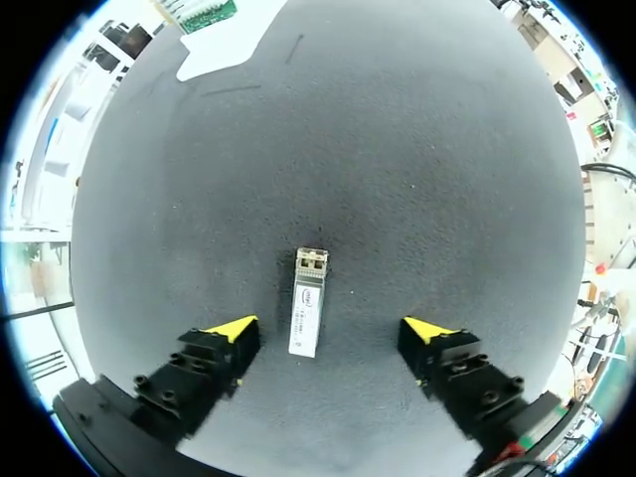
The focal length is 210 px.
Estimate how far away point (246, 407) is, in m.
0.108
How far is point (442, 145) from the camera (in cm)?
10.2
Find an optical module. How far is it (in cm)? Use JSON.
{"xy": [307, 316], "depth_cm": 9.7}
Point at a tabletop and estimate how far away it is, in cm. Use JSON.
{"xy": [418, 160], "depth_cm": 10.3}
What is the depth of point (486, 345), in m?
0.099
